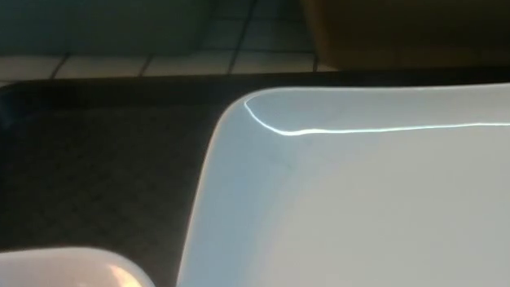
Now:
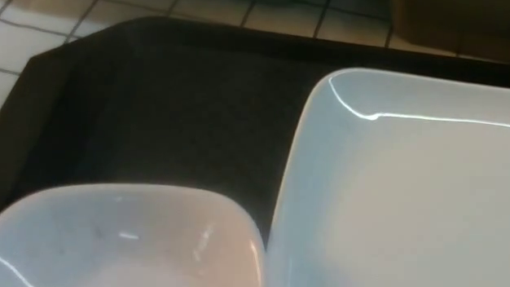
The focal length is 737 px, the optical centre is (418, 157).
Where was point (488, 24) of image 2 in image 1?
[424, 21]
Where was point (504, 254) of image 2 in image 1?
[495, 269]
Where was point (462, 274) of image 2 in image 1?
out of view
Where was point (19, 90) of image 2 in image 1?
out of view
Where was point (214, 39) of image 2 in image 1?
[101, 95]
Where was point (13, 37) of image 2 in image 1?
out of view
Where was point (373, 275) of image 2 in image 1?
out of view
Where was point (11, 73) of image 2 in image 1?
out of view
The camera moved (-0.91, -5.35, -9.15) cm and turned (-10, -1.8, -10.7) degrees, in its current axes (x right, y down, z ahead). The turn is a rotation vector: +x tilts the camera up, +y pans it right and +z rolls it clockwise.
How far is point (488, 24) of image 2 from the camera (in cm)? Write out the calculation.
Same point in image 1: (424, 21)
Lens distortion: small
Without the rotation = (424, 21) rotated by (10, 1.8, 10.7) degrees = (487, -111)
Parallax in y = -111 − 24 = -135 px
Pixels from centre = -111 − 157 = -268 px
Depth = (focal length × move down − pixels from centre × move ahead) ÷ parallax = (737 × (-5.35) − (-268) × (-9.15)) ÷ (-135) = (-3942.95 − 2452.2) ÷ (-135) = -6395.15 ÷ (-135) = 47.4 cm
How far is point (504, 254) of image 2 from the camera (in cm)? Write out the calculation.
Same point in image 1: (495, 269)
Lens distortion: small
Without the rotation = (495, 269) rotated by (10, 1.8, 10.7) degrees = (507, 155)
Parallax in y = 155 − 254 = -99 px
Pixels from centre = 155 − 157 = -2 px
Depth = (focal length × move down − pixels from centre × move ahead) ÷ parallax = (737 × (-5.35) − (-2) × (-9.15)) ÷ (-99) = (-3942.95 − 18.3) ÷ (-99) = -3961.25 ÷ (-99) = 40.0 cm
